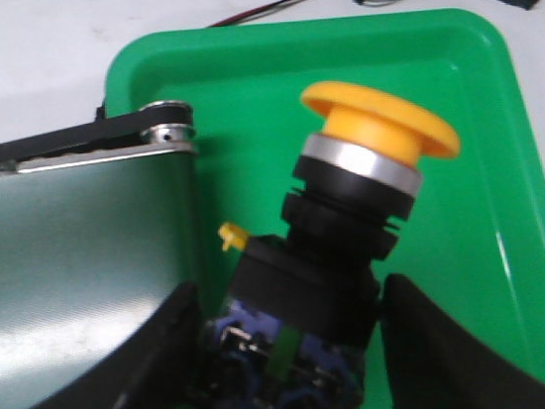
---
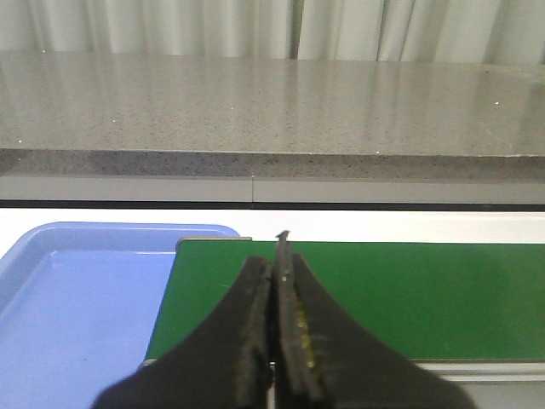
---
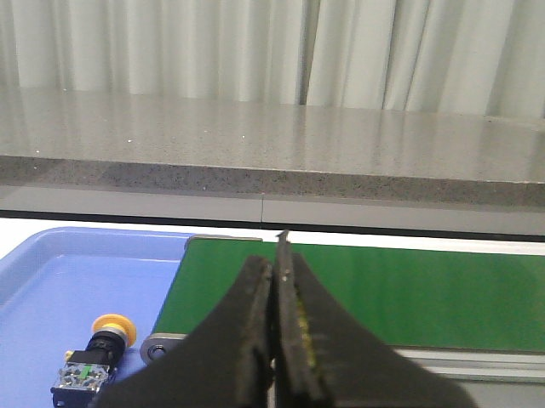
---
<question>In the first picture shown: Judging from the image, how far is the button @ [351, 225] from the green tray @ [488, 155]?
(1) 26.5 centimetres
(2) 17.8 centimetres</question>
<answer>1</answer>
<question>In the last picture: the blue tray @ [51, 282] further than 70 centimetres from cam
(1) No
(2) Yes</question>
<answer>1</answer>
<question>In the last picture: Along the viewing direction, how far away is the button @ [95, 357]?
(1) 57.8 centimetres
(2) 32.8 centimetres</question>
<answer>2</answer>
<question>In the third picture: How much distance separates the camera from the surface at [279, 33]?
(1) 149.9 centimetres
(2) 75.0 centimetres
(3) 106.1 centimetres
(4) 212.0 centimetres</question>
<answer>3</answer>
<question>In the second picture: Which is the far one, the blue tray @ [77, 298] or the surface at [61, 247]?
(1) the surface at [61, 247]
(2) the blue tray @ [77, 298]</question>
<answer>1</answer>
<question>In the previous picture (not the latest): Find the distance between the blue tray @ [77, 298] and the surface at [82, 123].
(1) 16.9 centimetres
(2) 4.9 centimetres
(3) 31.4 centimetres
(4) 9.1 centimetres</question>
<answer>3</answer>
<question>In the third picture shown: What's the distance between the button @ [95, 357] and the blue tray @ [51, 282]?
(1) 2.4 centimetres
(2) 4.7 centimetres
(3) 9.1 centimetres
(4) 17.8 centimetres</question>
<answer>4</answer>
